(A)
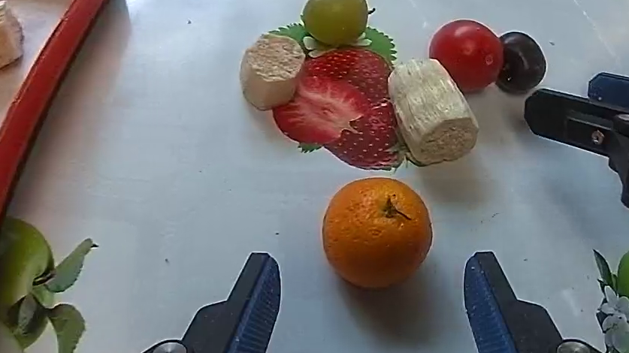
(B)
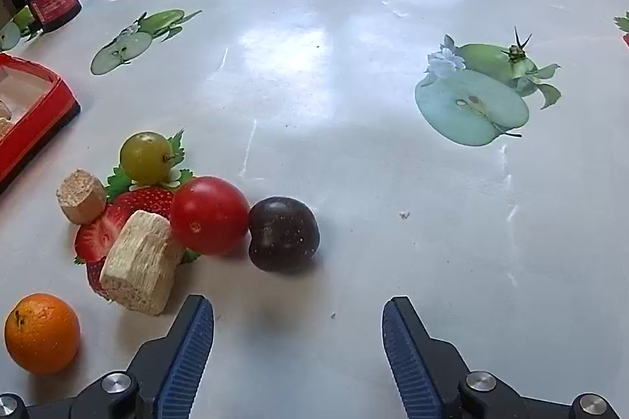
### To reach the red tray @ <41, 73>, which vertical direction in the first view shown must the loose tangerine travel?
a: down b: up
b

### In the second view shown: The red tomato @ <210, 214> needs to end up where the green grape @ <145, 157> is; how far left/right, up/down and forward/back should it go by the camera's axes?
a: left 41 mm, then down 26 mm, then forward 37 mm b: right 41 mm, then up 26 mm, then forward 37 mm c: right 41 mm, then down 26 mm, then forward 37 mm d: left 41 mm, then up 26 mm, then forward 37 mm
d

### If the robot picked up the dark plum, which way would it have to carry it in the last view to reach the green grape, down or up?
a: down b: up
b

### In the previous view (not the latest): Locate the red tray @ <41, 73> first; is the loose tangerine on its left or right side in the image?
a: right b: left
a

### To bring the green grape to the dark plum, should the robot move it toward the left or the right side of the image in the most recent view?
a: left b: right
b

